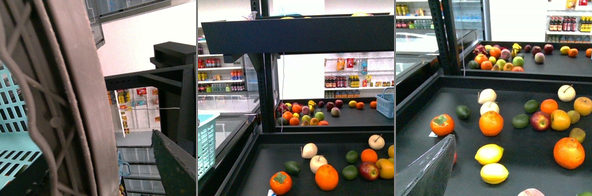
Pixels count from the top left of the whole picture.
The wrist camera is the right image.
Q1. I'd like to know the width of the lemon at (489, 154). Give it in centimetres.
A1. Around 6.1 centimetres across.

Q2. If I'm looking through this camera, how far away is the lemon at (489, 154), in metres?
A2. Maybe 0.592 metres.

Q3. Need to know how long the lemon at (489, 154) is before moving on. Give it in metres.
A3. My estimate is 0.097 metres.

